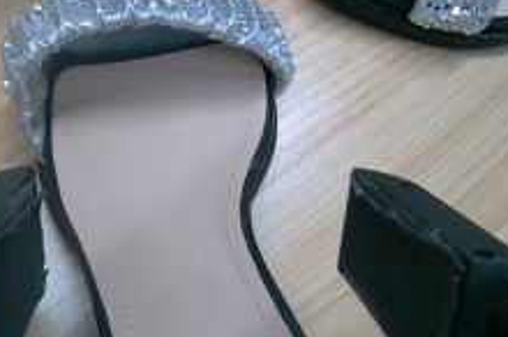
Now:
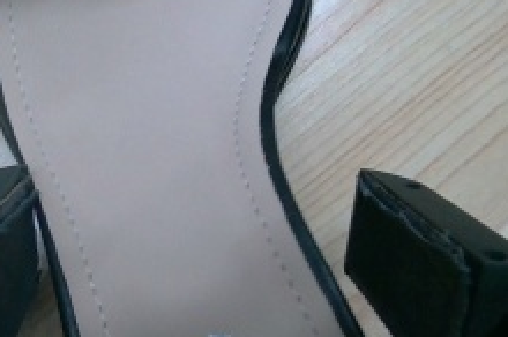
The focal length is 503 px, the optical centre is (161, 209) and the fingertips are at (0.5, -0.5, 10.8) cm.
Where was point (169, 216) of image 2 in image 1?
[177, 269]
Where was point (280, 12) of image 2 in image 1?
[254, 141]
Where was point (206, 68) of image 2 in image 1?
[202, 174]
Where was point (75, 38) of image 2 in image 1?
[110, 149]
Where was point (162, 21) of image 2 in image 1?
[171, 142]
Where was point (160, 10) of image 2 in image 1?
[170, 135]
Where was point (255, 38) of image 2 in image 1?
[236, 157]
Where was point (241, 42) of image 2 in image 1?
[226, 159]
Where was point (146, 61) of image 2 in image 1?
[160, 167]
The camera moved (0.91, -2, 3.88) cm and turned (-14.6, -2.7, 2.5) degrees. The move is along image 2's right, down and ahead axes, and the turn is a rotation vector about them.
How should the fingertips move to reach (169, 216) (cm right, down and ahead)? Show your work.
Match in image 1: (177, 269)
Lens distortion: small
With the camera's turn undone = (177, 269) rotated by (14.6, 2.7, -2.5) degrees = (201, 139)
Disparity in y = 139 − 216 = -77 px
Pixels from centre = 139 − 209 = -70 px
Depth = (focal length × move down − pixels from centre × move ahead) ÷ disparity = (503 × (-2) − (-70) × 3.88) ÷ (-77) = (-1006 − (-271.6)) ÷ (-77) = -734.4 ÷ (-77) = 9.5 cm
Right of the camera = (x − centre x) × depth ÷ focal length = (169 − 161) × 9.5 ÷ 503 = 0.2 cm
Down from the camera = (y − centre y) × depth ÷ focal length = (216 − 209) × 9.5 ÷ 503 = 0.1 cm
Offset = (right, down, depth) − fingertips = (0.2, 0.1, 9.5) − (0.5, -0.5, 10.8) = (-0.3, 0.6, -1.3) cm
Between the fingers? yes
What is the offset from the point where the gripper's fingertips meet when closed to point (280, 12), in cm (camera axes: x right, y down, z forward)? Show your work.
Match in image 1: (254, 141)
Lens distortion: small
With the camera's turn undone = (254, 141) rotated by (14.6, 2.7, -2.5) degrees = (280, -4)
Disparity in y = -4 − 12 = -16 px
Pixels from centre = -4 − 209 = -213 px
Depth = (focal length × move down − pixels from centre × move ahead) ÷ disparity = (503 × (-2) − (-213) × 3.88) ÷ (-16) = (-1006 − (-826.44)) ÷ (-16) = -179.56 ÷ (-16) = 11.2 cm
Right of the camera = (x − centre x) × depth ÷ focal length = (280 − 161) × 11.2 ÷ 503 = 2.6 cm
Down from the camera = (y − centre y) × depth ÷ focal length = (12 − 209) × 11.2 ÷ 503 = -4.4 cm
Offset = (right, down, depth) − fingertips = (2.6, -4.4, 11.2) − (0.5, -0.5, 10.8) = (2.1, -3.9, 0.4) cm
Between the fingers? no
